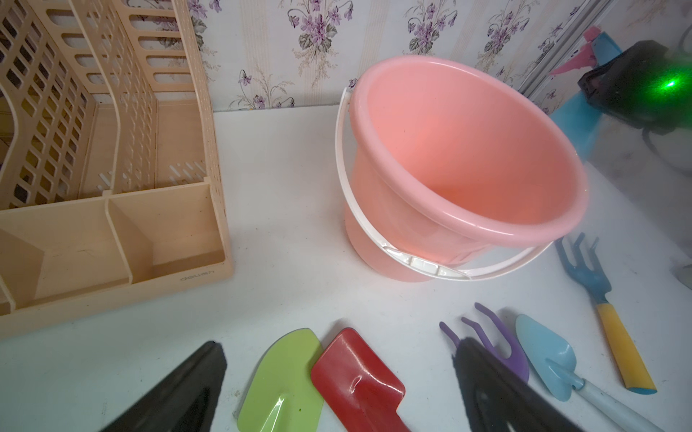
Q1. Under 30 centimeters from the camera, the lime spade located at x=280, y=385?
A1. yep

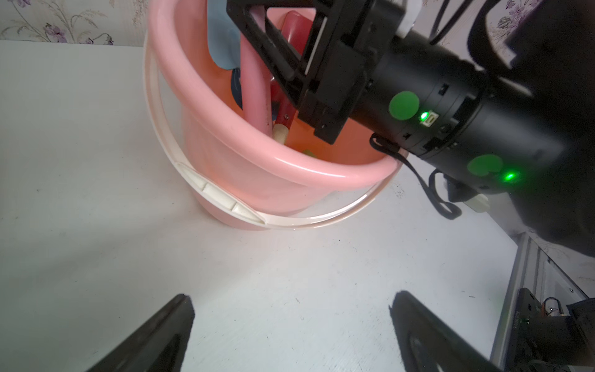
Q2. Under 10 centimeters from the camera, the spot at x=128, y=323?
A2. nope

